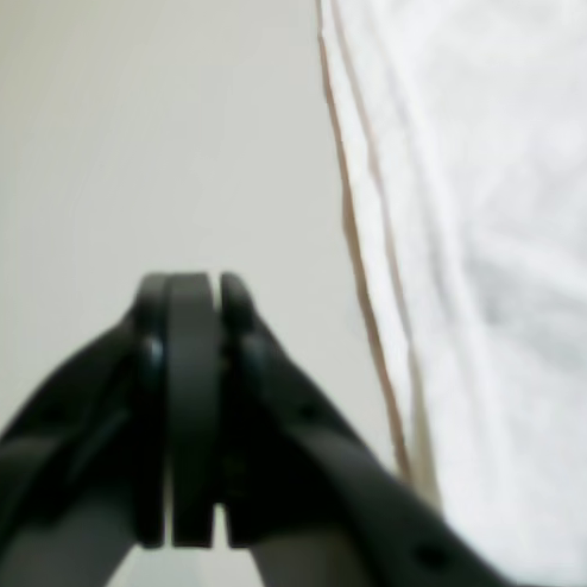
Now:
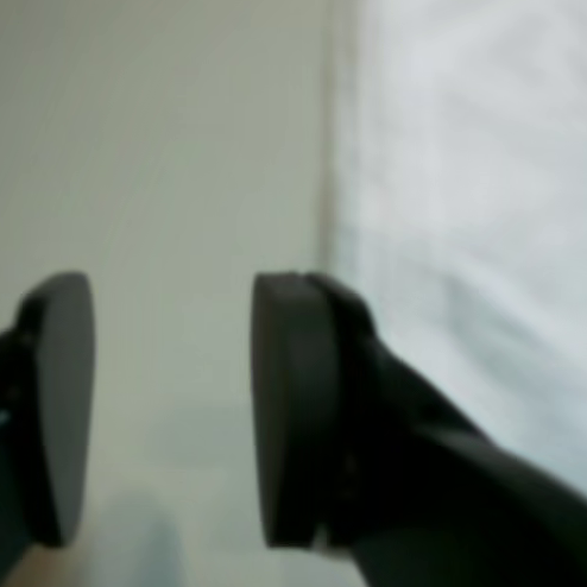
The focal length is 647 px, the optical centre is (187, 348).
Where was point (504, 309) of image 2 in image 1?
[541, 271]
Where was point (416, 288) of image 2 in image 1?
[436, 273]
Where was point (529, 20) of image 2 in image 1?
out of view
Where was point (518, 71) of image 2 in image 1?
[515, 13]
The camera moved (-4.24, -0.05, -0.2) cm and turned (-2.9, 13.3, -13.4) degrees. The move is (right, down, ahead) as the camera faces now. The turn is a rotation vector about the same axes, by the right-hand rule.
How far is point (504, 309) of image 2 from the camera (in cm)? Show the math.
Match in image 1: (541, 271)
Lens distortion: small
Without the rotation = (541, 271) rotated by (2.9, -13.3, 13.4) degrees = (378, 307)
Parallax in x = 378 − 504 = -126 px
Pixels from centre = 378 − 187 = 191 px
Depth = (focal length × move right − pixels from centre × move ahead) / parallax = (647 × (-4.24) − 191 × (-0.2)) / (-126) = (-2743.28 − (-38.2)) / (-126) = -2705.08 / (-126) = 21.5 cm
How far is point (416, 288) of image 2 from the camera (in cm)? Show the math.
Match in image 1: (436, 273)
Lens distortion: small
Without the rotation = (436, 273) rotated by (2.9, -13.3, 13.4) degrees = (290, 285)
Parallax in x = 290 − 416 = -126 px
Pixels from centre = 290 − 187 = 103 px
Depth = (focal length × move right − pixels from centre × move ahead) / parallax = (647 × (-4.24) − 103 × (-0.2)) / (-126) = (-2743.28 − (-20.6)) / (-126) = -2722.68 / (-126) = 21.6 cm
